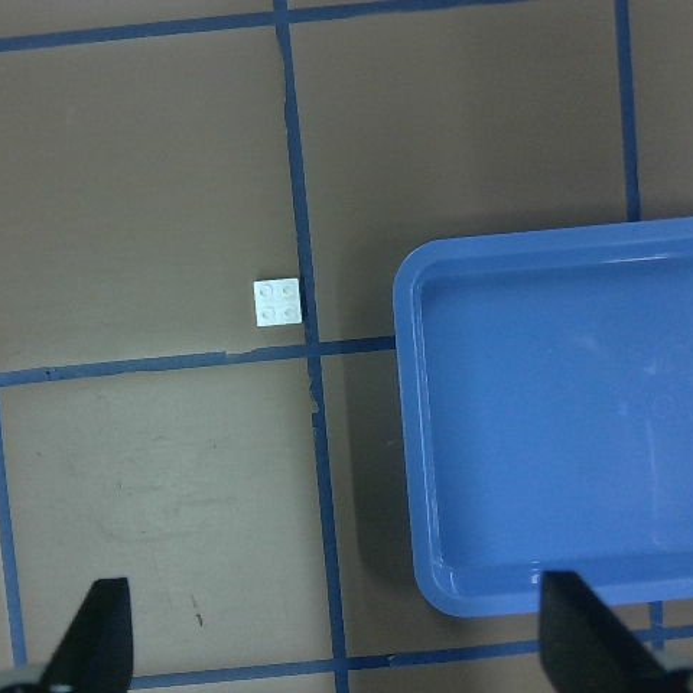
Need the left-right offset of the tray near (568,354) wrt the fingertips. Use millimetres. 197 right
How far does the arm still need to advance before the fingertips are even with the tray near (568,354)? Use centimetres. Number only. 33.5
